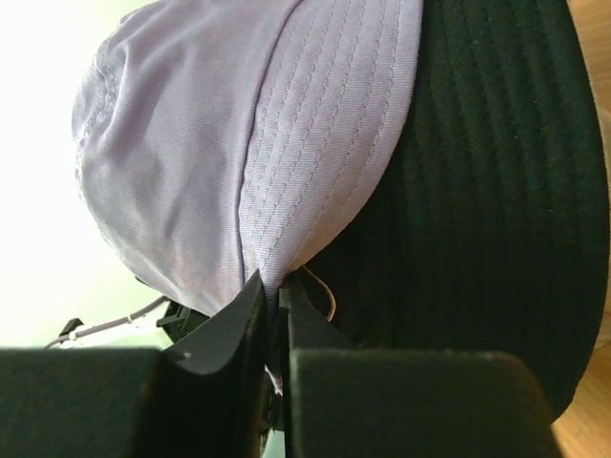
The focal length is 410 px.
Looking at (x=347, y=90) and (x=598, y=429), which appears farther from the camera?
(x=598, y=429)

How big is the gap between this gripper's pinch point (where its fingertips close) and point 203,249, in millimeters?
30

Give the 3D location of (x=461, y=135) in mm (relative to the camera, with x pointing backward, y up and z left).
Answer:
(-129, 29, -49)

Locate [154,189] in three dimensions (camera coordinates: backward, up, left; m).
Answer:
(-0.151, 0.015, 0.057)

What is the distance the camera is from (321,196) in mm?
131

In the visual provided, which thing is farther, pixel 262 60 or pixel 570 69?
pixel 262 60

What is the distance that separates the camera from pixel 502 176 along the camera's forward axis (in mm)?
127

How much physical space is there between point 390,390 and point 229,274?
121 mm

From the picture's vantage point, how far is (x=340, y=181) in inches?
5.21

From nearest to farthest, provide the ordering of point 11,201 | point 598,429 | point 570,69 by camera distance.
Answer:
point 570,69
point 598,429
point 11,201

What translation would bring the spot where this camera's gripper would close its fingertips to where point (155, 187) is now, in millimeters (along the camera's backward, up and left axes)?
(-2, 34, 46)

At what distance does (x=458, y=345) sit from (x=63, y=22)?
913 mm

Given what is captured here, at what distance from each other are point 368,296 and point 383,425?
0.382ft

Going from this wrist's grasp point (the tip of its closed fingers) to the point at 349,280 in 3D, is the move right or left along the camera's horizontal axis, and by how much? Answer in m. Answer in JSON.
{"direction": "right", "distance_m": 0.026}

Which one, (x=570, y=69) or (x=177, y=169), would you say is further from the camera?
(x=177, y=169)

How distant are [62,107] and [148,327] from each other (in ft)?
1.769

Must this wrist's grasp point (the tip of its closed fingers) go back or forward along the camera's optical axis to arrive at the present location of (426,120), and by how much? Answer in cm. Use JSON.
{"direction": "back", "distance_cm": 1.8}

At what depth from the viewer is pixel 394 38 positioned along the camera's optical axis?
0.434 ft

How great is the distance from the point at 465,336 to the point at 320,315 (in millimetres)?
69

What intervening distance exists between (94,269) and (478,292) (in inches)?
36.58

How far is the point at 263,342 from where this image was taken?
3.96 inches

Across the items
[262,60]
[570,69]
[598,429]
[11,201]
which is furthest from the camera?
[11,201]

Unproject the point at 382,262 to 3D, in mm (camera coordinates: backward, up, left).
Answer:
(-142, -12, -26)

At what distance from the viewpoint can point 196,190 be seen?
14.7 centimetres

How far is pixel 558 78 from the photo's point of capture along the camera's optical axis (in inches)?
4.72

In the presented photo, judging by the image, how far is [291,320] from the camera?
9.5 cm

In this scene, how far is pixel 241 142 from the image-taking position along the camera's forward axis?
140 millimetres
